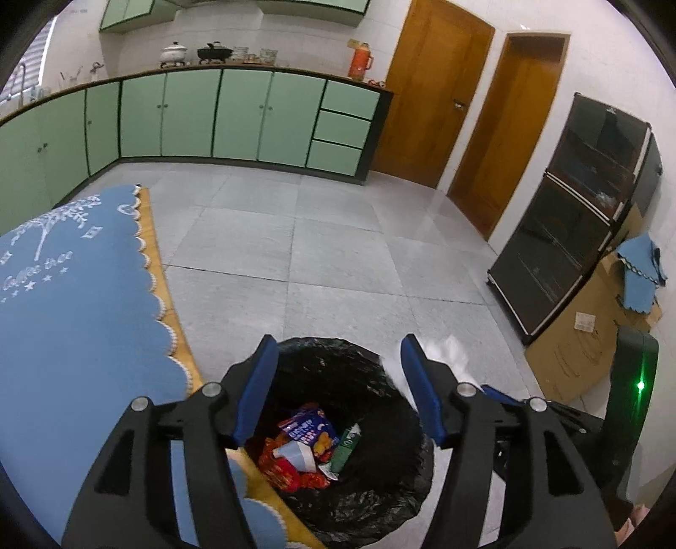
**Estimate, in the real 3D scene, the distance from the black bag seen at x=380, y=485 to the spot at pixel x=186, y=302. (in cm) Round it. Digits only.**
78

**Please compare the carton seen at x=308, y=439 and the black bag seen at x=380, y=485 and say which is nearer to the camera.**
black bag

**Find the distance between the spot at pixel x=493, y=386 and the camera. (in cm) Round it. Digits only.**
82

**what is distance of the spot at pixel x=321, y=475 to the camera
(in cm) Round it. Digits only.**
42

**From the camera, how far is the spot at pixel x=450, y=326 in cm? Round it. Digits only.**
101

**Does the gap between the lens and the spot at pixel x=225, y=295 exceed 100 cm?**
no

